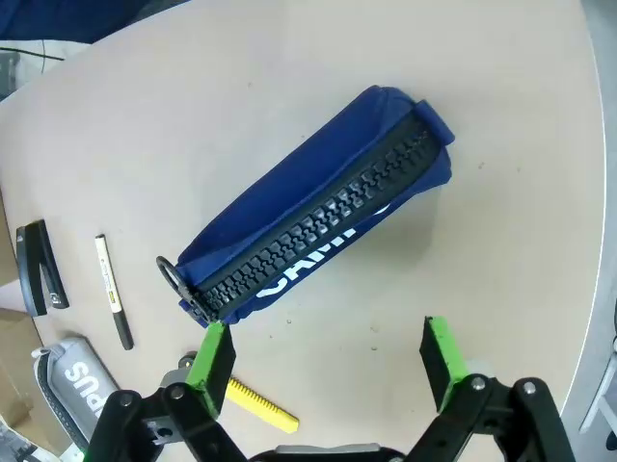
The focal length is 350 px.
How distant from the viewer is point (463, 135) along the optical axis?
246mm

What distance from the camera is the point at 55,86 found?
0.31 metres

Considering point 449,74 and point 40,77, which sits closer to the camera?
point 449,74

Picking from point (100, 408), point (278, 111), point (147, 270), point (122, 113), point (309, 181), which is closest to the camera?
point (309, 181)

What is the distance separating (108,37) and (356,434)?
1.671 feet

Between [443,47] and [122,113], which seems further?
[122,113]

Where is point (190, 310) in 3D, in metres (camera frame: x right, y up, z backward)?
(-0.087, -0.053, -0.241)

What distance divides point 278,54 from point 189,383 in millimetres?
253

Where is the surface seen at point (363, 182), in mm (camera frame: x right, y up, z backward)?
(30, 30, -181)

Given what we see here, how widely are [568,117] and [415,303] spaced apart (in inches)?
8.41

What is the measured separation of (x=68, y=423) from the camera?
0.33 meters

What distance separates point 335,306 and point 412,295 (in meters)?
0.07

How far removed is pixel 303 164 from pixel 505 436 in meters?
0.20

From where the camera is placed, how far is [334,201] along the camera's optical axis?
0.18m

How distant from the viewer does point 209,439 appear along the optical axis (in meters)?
0.09

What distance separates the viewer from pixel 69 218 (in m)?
0.34

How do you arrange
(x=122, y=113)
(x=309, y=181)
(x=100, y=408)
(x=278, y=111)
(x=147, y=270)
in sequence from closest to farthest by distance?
(x=309, y=181)
(x=278, y=111)
(x=122, y=113)
(x=147, y=270)
(x=100, y=408)

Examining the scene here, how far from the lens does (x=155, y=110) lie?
29.1 cm

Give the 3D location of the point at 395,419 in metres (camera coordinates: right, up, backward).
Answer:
(0.091, -0.189, -0.320)

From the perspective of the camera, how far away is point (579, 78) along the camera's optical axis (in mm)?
210

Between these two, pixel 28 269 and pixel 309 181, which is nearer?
pixel 309 181

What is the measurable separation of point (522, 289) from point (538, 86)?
0.579 ft

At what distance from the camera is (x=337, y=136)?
0.771 feet
